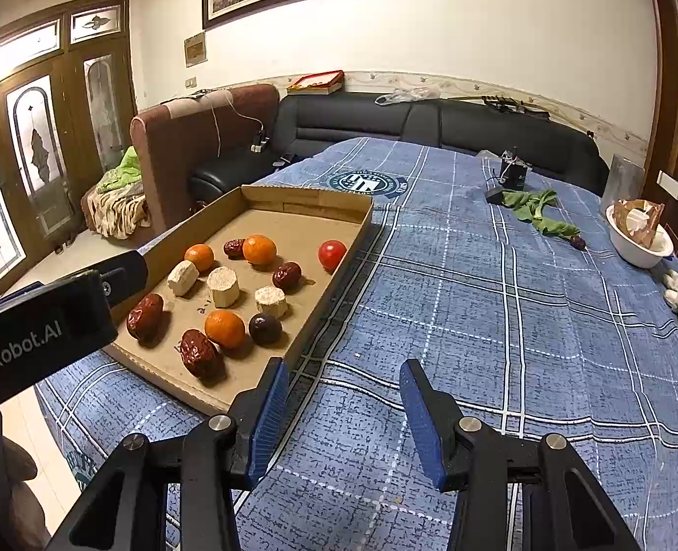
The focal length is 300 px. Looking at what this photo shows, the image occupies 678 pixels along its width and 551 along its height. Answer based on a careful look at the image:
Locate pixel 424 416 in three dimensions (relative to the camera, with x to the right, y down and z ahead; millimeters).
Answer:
(26, 43, 83)

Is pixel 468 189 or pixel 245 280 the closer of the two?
pixel 245 280

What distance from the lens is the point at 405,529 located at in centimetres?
11.9

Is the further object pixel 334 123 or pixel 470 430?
pixel 334 123

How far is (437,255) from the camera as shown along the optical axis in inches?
13.14

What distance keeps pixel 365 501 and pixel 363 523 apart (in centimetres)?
1.4

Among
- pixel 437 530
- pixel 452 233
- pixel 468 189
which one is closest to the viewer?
pixel 437 530

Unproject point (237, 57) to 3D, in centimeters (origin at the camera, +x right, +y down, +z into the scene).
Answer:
(-76.3, -165.9, 174.1)

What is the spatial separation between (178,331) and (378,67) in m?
1.764

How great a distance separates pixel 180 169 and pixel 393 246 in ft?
4.825

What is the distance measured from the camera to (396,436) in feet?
0.556

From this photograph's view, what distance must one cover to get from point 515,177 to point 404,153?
0.274m

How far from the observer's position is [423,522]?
122 mm

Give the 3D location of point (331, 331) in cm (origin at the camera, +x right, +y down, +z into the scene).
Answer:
(-0.6, 4.6, 24.5)

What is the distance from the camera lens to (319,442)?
169 millimetres

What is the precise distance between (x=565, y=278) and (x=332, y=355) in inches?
11.69

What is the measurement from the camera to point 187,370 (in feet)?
0.681

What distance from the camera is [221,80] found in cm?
192.1

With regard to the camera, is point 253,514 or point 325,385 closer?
point 253,514

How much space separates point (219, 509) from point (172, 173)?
1658mm

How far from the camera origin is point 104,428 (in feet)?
0.455

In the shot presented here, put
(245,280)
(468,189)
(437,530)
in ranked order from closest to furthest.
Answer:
(437,530) < (245,280) < (468,189)

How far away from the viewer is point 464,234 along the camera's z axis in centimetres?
36.2
